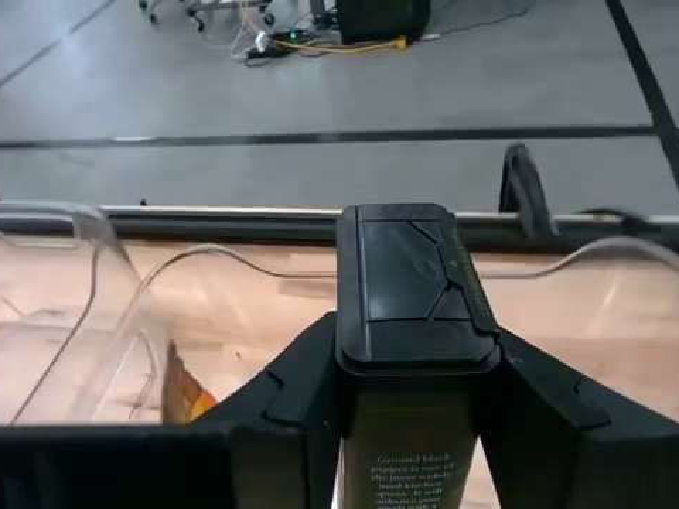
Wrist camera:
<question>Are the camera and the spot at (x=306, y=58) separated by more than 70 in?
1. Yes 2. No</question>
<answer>1</answer>
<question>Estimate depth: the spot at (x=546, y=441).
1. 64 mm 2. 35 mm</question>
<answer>1</answer>
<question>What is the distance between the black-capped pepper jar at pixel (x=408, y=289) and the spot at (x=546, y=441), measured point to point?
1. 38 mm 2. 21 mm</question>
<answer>1</answer>
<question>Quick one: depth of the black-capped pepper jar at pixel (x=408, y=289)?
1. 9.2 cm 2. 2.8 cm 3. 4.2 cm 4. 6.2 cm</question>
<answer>1</answer>
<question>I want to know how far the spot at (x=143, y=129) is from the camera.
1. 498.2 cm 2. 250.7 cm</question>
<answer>2</answer>
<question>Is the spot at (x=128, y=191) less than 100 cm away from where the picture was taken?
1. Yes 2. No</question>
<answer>2</answer>
